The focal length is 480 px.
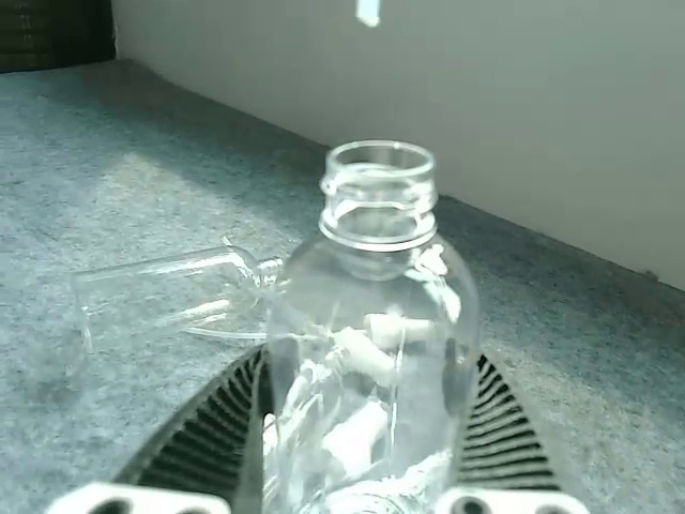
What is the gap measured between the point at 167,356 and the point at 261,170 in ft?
0.796

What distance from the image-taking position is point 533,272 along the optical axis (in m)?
0.383

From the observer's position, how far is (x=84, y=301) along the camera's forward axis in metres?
0.280

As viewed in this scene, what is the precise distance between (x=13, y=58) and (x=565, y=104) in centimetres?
60.8

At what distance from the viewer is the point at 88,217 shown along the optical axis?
1.148ft

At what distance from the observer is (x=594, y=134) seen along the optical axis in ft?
1.270

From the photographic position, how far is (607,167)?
1.287ft

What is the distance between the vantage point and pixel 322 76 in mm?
501

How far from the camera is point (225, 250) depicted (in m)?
0.344

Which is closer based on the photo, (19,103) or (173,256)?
(173,256)

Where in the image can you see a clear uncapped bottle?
(369, 353)

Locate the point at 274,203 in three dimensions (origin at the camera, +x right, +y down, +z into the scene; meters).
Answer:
(-0.069, -0.046, 0.410)

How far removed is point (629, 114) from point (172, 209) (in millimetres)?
359

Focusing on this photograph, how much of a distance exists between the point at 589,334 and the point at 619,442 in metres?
0.088

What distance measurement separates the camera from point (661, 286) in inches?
15.51

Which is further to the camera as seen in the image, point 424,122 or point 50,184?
point 424,122

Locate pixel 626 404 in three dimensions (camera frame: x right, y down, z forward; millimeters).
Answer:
(157, 85, 281)

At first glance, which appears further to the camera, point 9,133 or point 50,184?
point 9,133
